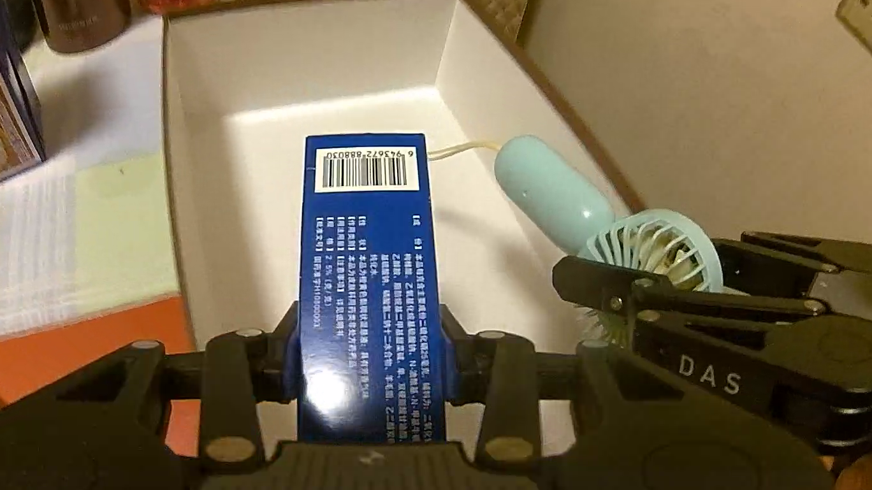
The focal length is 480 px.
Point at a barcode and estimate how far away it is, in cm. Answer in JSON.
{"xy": [346, 168], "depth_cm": 13.8}
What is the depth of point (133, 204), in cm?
33.6
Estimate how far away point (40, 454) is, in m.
0.049
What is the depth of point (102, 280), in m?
0.295
